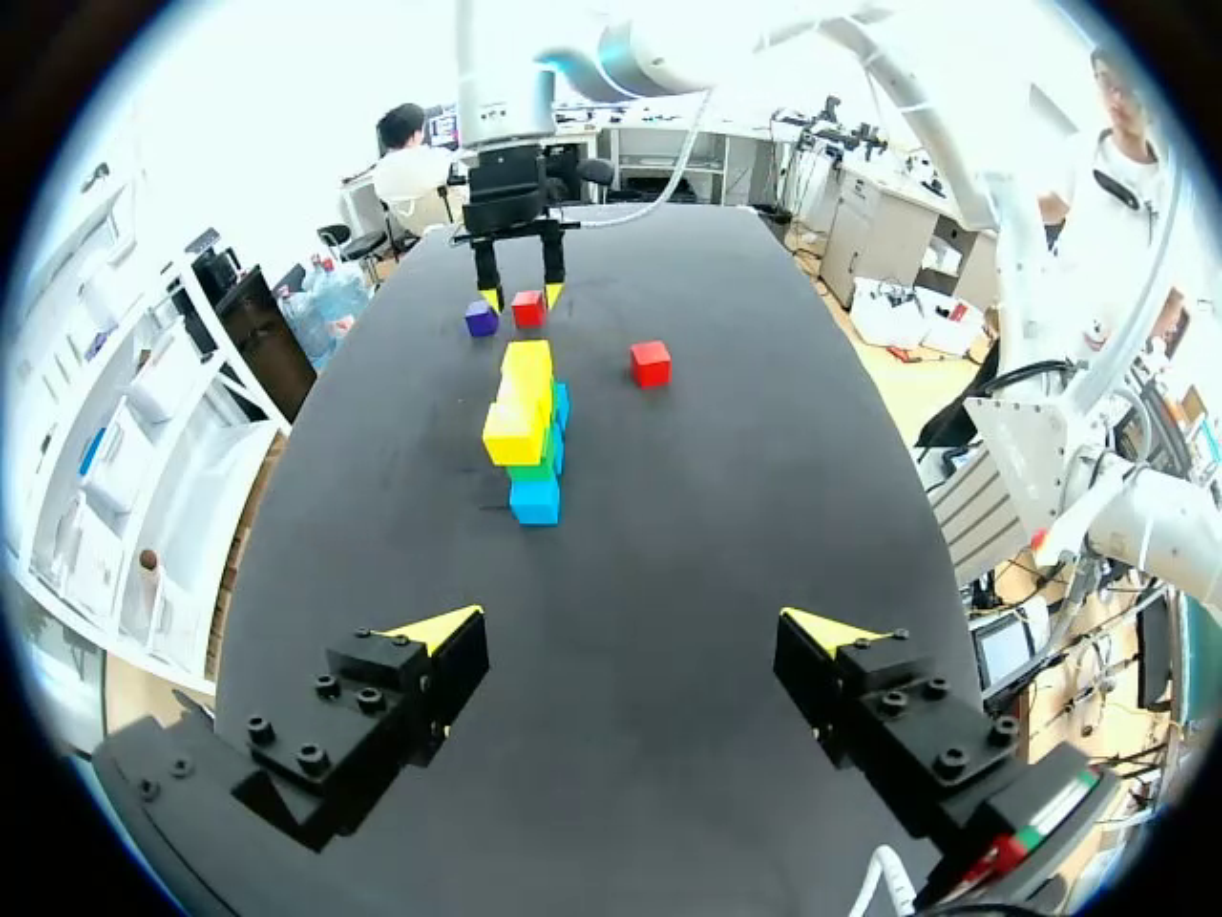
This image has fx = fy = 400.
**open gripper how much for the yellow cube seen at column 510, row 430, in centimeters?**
3.7

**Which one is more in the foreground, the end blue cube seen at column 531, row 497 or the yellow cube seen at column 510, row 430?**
yellow cube

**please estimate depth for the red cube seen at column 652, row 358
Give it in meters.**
0.360

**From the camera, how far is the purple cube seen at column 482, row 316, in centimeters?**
41.1

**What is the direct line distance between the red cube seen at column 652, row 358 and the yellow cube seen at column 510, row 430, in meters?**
0.173

